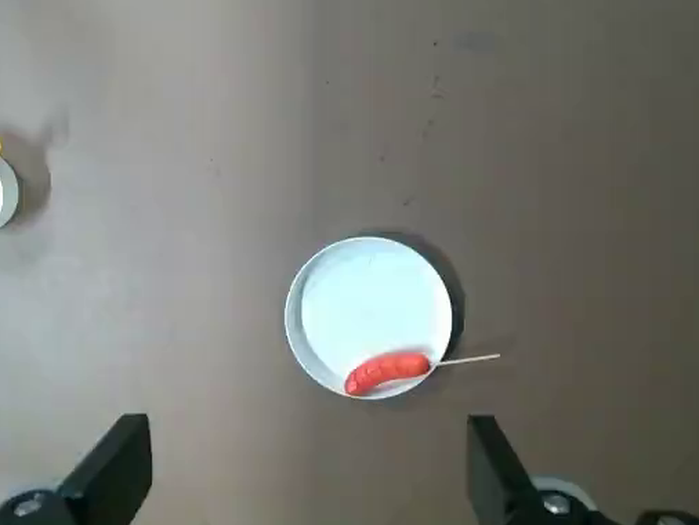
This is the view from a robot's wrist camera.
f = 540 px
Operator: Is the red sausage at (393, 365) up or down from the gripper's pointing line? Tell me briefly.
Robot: You'd move down.
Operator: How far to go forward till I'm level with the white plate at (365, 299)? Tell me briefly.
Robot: 44.1 centimetres in the pointing direction.
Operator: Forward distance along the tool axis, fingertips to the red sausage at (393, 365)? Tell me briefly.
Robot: About 41.9 centimetres.
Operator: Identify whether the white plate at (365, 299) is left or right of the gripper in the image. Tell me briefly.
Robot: Easy: right.
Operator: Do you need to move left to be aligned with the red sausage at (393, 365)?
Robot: No
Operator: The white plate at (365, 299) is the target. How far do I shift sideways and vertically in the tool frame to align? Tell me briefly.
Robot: Go 3.3 centimetres right and 7.1 centimetres down.
